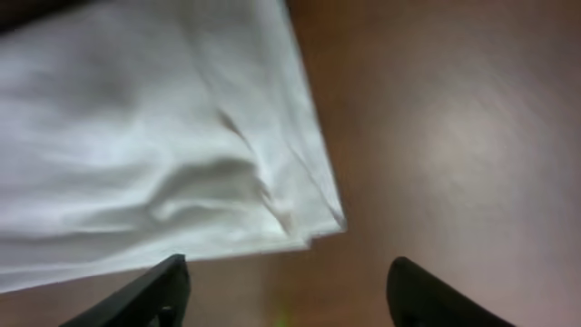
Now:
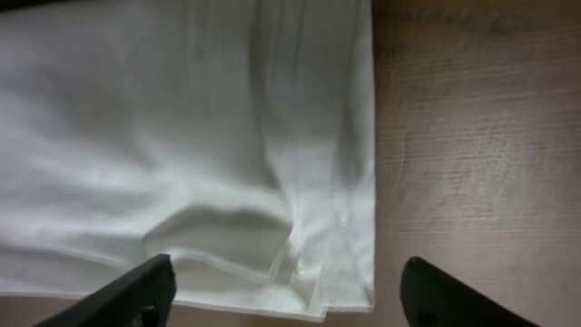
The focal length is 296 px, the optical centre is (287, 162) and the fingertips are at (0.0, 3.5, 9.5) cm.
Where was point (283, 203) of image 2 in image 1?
[248, 148]
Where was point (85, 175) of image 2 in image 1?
[88, 157]
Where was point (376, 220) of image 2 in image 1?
[326, 149]
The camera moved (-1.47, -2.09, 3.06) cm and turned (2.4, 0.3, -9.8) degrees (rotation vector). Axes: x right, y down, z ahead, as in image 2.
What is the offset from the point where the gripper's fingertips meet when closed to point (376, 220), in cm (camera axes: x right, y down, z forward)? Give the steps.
Match in image 1: (326, 149)
Lens distortion: small
With the camera's turn undone = (326, 149) rotated by (-2.4, -0.3, 9.8) degrees = (325, 168)
Disparity in y = 168 - 220 = -52 px
Pixels from centre = 168 - 162 = 6 px
Depth = (focal length × move down - pixels from centre × move ahead) / disparity = (296 × (-2.09) - 6 × 3.06) / (-52) = (-618.64 - 18.36) / (-52) = -637 / (-52) = 12.2 cm
Right of the camera = (x - centre x) × depth / focal length = (376 - 287) × 12.2 / 296 = 3.7 cm
Down from the camera = (y - centre y) × depth / focal length = (220 - 162) × 12.2 / 296 = 2.4 cm
From the fingertips = (right, down, depth) - fingertips = (3.7, 2.4, 12.2) - (0.0, 3.5, 9.5) = (3.7, -1.1, 2.7) cm
If I closed now, would that point be between the fingertips? no
